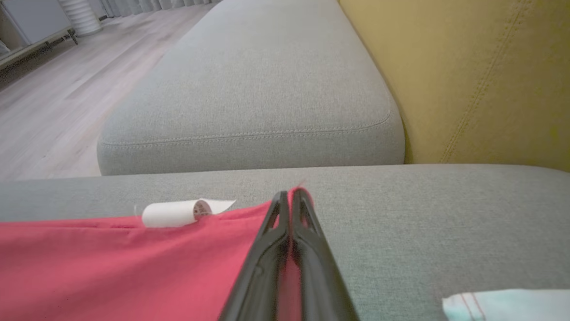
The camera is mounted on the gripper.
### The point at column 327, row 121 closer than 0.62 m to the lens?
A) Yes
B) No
A

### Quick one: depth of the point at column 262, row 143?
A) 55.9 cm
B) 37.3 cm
B

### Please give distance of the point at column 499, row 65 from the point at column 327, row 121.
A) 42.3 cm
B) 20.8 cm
B

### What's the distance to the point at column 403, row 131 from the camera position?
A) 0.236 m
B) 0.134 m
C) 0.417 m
C

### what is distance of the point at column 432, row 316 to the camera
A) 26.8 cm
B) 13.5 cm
B

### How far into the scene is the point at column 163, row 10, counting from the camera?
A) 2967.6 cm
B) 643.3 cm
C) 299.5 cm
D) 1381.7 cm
C

